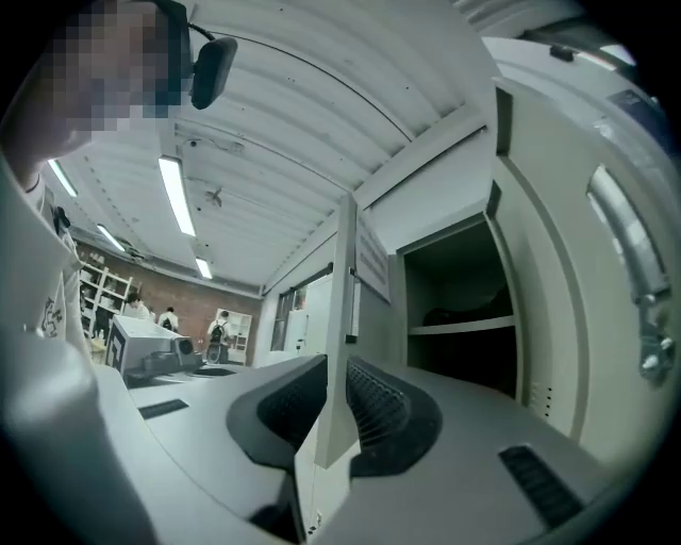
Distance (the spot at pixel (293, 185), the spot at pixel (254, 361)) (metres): 4.8
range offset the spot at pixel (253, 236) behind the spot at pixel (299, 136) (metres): 1.3
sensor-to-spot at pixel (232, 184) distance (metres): 1.4
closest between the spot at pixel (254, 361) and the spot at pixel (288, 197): spot at pixel (288, 197)
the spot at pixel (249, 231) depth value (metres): 2.2
